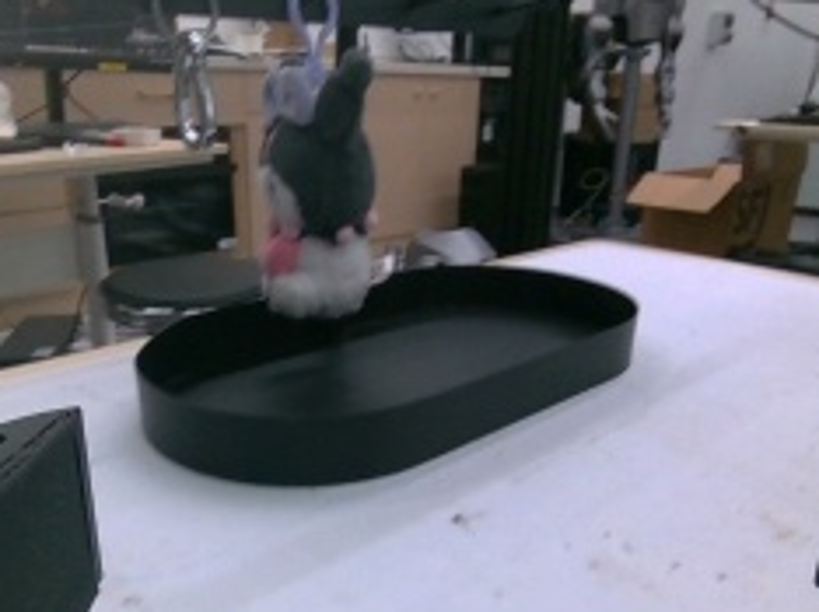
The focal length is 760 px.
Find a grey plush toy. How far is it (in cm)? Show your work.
Location: (316, 166)
Edge pixels: (318, 85), (318, 316)
Size in pixels = 316 - 85 = 231 px
Real size ≈ 10.6 cm
Distance = focal length · real size / size in pixels = 760 · 10.6 / 231 = 34.9 cm
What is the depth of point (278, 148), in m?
0.355
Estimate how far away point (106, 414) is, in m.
0.353
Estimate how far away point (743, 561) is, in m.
0.253
